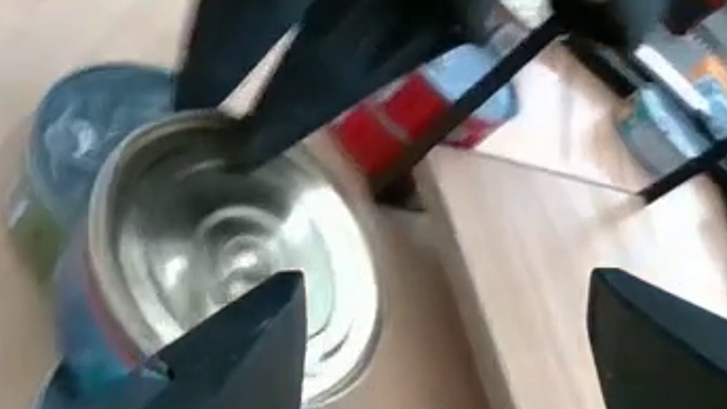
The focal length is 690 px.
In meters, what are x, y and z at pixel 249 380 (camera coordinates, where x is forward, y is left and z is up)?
(0.078, 0.013, -0.020)

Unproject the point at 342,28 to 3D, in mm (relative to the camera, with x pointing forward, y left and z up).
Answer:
(188, 6, 48)

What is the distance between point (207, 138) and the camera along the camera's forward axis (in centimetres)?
19.3

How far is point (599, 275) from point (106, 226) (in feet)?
0.37

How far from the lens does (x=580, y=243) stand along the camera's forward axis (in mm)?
365

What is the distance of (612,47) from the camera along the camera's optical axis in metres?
0.17

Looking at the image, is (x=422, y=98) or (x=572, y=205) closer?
(x=422, y=98)

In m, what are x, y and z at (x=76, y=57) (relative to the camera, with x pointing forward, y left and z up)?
(0.283, 0.119, 0.061)

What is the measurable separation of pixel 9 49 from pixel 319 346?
7.07 inches

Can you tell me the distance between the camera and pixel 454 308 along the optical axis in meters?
0.35

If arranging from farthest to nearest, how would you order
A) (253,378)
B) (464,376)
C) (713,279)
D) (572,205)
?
(713,279) → (572,205) → (464,376) → (253,378)

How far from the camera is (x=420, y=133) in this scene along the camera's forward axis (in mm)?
329

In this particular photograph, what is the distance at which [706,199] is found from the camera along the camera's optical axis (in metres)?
0.67

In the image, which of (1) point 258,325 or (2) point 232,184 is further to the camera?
(2) point 232,184

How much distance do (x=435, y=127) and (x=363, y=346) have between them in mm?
157

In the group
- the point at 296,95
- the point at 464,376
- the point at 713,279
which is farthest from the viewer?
the point at 713,279

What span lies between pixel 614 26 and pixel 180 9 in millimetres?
236

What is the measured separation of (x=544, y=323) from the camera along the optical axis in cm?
31.1

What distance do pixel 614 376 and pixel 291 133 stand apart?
0.12 metres

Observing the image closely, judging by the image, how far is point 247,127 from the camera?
0.20m

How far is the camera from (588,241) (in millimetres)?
372

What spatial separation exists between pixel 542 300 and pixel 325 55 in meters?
0.18

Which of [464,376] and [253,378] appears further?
[464,376]
